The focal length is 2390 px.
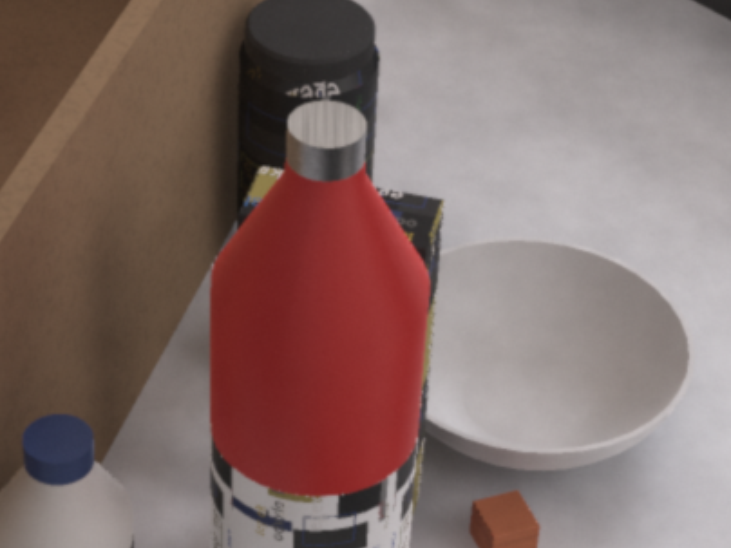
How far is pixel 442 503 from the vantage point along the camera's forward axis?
46.75 inches

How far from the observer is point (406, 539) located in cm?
103.0

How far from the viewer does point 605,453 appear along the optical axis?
116.5 centimetres

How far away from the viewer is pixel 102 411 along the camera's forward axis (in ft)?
3.869

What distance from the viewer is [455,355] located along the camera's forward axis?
1263 millimetres

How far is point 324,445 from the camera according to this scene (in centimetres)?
95.3

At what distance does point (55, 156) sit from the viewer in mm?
1030

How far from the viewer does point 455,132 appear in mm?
1424

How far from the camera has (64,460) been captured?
992 mm
